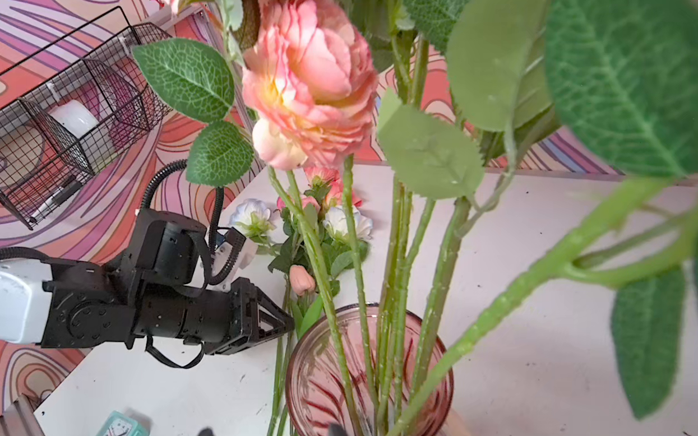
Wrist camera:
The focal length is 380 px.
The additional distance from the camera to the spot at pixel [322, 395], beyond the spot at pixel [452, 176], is 8.8 centimeters.
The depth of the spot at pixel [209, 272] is 37.7 centimeters.
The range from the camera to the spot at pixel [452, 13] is 15.6 centimeters.
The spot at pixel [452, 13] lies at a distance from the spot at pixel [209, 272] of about 31.5 centimeters.
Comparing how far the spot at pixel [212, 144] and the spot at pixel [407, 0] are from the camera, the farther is the spot at pixel [212, 144].
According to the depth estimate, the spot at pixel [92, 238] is 64.6 centimeters from the camera.
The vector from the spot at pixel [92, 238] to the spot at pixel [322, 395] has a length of 62.9 centimeters.
